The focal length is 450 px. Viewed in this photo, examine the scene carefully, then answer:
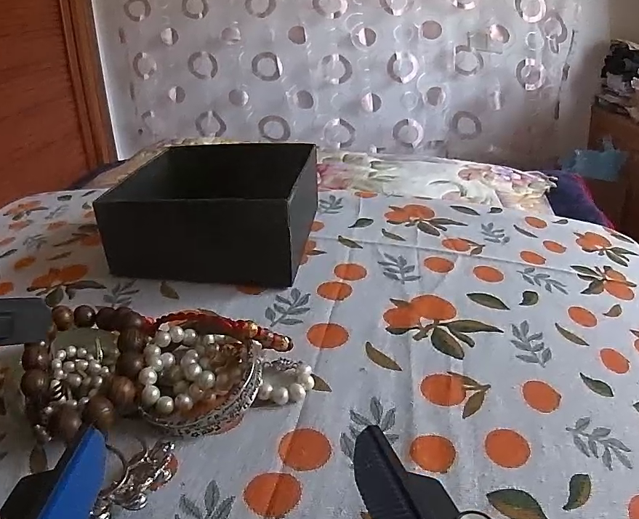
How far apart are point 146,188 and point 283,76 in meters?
1.92

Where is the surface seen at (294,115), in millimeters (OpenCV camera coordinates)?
(-104, -716, 2145)

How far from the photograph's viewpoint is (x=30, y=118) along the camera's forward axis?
3.357 ft

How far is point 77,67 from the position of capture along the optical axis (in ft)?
3.89

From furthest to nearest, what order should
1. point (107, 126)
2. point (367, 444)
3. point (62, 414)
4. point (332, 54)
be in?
point (107, 126), point (332, 54), point (62, 414), point (367, 444)

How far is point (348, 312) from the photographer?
0.25 metres

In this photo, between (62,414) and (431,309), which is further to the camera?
(431,309)

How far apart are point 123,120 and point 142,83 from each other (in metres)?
0.25

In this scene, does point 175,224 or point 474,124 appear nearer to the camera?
point 175,224

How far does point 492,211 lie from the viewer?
382mm

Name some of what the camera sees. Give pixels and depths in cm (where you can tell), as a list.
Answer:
- silver bangle [225, 404]
- silver trinket [138, 477]: 14.2 cm

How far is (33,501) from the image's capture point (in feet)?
0.21

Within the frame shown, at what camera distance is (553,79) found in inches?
71.70

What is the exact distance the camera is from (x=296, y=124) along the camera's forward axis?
2.17 meters

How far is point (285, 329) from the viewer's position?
23.6 cm

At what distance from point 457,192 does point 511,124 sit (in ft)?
3.56

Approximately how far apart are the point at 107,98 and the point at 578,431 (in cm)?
256.0

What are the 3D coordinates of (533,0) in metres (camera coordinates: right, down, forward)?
(1.050, -1.214, 1.655)
